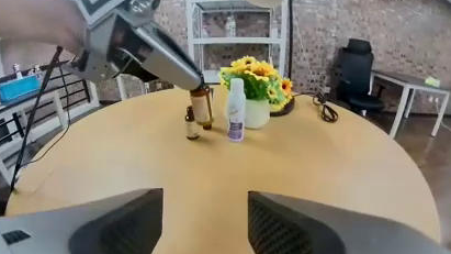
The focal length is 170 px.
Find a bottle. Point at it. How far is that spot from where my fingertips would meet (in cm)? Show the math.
Where the fingertips would meet: at (197, 186), depth ≈ 10.7 cm
Bottle: at (237, 98), depth ≈ 33.9 cm
Ahead = object depth − fingertip depth = 33.9 − 10.7 = 23.2 cm
Right of the fingertips ≈ 6.8 cm
Down from the fingertips ≈ -7.4 cm
Straight-line distance = √(ahead² + right² + down²) = √(23.2² + 6.8² + (-7.4)²) = 25.3 cm
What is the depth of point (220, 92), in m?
0.75
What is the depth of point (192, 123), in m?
0.37
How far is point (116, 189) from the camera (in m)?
0.24
